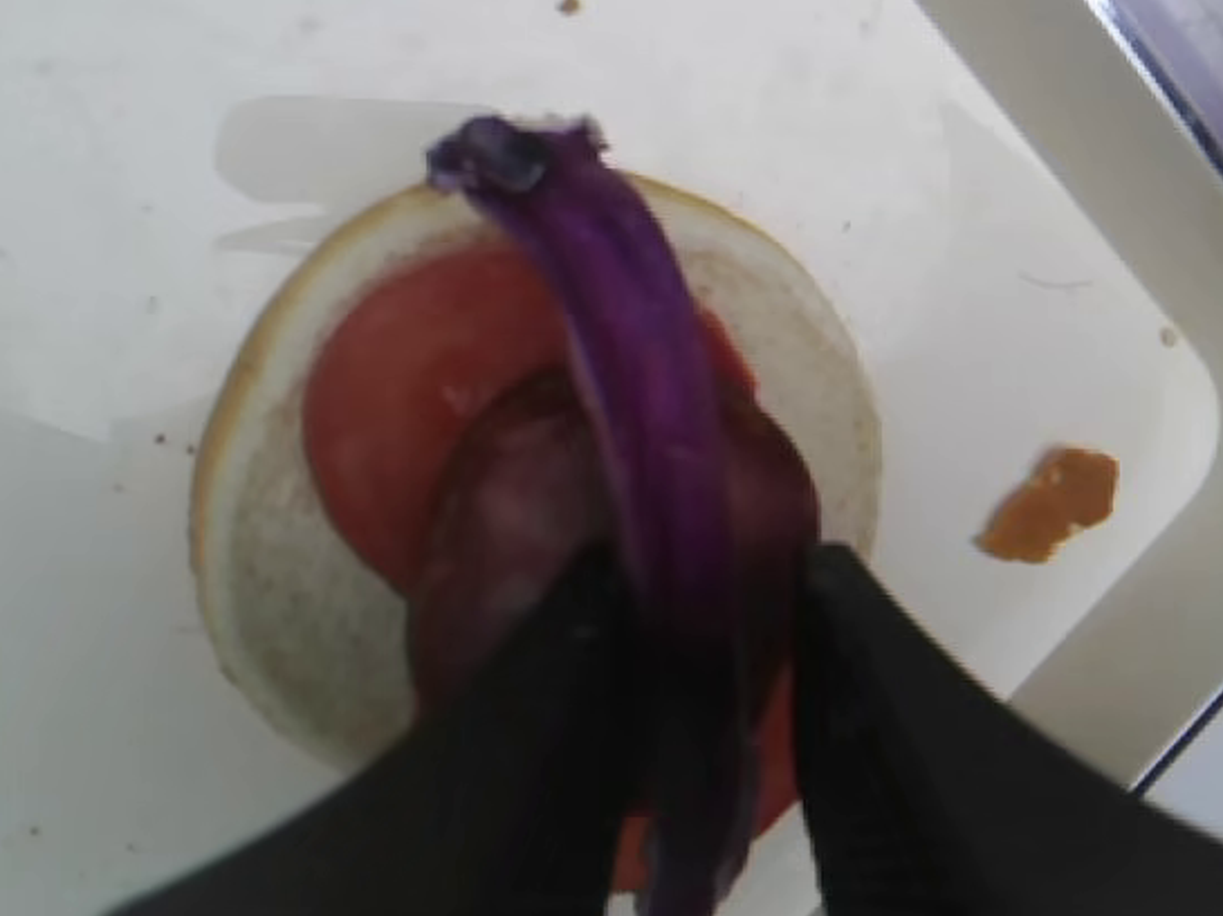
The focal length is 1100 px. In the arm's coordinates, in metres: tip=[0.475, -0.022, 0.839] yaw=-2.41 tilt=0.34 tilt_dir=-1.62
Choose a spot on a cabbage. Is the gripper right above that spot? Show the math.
Cabbage: at (642, 445)
Spot straight below the gripper: (718, 624)
Error right in the picture ≈ -0.010 m
Error up in the picture ≈ 0.023 m
Picture right, in the arm's axes = (cos(yaw), sin(yaw)) = (cos(-2.41), sin(-2.41)) = (-0.744, -0.668)
Picture up, in the arm's axes = (-sin(yaw), cos(yaw)) = (0.668, -0.744)
Move = error right * picture right + error up * picture up = -0.010 * (-0.744, -0.668) + 0.023 * (0.668, -0.744) = (0.023, -0.010) m
New position = tip + move = (0.475, -0.022) + (0.023, -0.010) = (0.498, -0.032) m
Distance to move = sqrt(0.023^2 + (-0.010)^2) = 0.025 m
Lined up (within 0.02 m)? 0.025 >= 0.02, so no
